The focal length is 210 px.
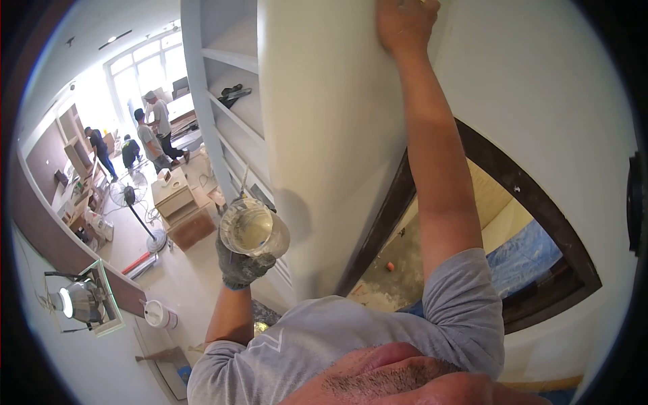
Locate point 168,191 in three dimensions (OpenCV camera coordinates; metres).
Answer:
(-1.562, -0.131, 1.574)

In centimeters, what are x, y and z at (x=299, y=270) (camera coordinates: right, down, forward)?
(-11.2, 26.1, 78.1)

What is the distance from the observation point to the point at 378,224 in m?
0.862

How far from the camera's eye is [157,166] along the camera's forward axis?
6.934 ft

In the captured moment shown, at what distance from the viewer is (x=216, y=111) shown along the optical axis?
1.061 metres

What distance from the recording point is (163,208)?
4.973ft

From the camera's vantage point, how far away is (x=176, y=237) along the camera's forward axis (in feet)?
6.025

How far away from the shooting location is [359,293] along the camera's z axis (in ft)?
6.718

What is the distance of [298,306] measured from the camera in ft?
1.438

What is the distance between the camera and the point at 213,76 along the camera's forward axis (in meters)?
0.813

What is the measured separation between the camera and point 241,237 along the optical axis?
1.039ft

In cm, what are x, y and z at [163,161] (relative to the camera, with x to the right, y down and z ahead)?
(-219.4, -57.2, 206.5)

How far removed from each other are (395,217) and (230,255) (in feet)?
2.136
